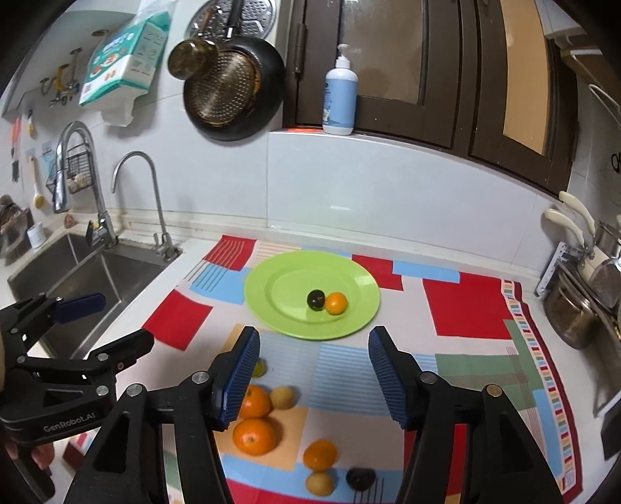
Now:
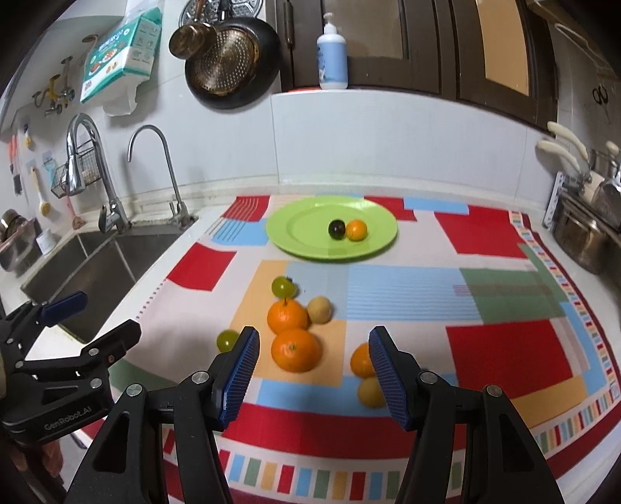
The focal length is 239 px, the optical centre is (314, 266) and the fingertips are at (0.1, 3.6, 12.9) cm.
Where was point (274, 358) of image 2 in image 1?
[234, 442]
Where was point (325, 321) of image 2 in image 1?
[287, 407]
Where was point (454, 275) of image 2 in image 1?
[428, 361]
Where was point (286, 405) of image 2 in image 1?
[243, 479]
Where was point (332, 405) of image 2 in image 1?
[284, 486]
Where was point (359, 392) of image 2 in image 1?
[307, 484]
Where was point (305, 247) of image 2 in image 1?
[280, 316]
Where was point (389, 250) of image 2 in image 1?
[366, 327]
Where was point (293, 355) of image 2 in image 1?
[250, 444]
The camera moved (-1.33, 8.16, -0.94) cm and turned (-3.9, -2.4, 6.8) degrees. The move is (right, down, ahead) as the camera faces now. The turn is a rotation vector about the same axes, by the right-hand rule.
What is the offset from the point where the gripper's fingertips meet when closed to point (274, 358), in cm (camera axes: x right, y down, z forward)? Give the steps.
In image 1: (234, 442)
Lens distortion: too large to triangulate
Depth ≈ 19.4 cm
Right of the camera ≈ -3.4 cm
Down from the camera ≈ 7.9 cm
Offset = (right, down, depth) - fingertips = (-3.4, 7.9, 19.4) - (0.1, 3.6, 12.9) = (-3.5, 4.3, 6.5) cm
Between the fingers? no
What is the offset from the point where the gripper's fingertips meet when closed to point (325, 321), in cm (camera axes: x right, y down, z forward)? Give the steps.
In image 1: (287, 407)
Lens distortion: too large to triangulate
Depth ≈ 24.1 cm
Right of the camera = (x - centre x) · depth / focal length = (325 - 314) · 24.1 / 239 = 1.1 cm
Down from the camera = (y - centre y) · depth / focal length = (321 - 266) · 24.1 / 239 = 5.5 cm
Offset = (right, down, depth) - fingertips = (1.1, 5.5, 24.1) - (0.1, 3.6, 12.9) = (1.0, 1.9, 11.2) cm
Between the fingers? no
